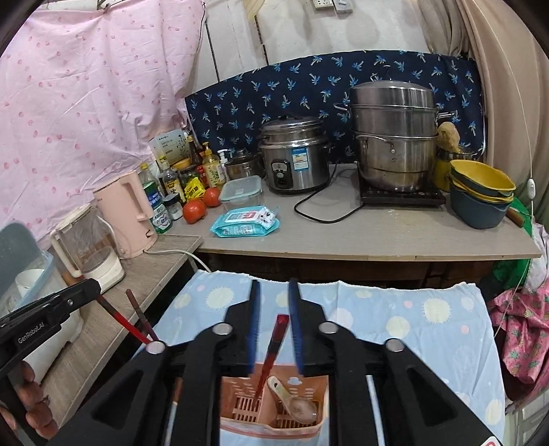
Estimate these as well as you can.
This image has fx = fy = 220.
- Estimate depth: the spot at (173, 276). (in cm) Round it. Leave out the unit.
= 51
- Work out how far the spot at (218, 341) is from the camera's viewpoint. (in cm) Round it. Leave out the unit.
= 7
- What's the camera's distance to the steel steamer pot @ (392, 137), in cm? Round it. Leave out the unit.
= 48
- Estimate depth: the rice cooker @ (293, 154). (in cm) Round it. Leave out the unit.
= 70
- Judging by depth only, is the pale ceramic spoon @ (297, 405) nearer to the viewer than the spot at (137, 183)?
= yes
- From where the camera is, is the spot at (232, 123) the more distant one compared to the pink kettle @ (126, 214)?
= yes
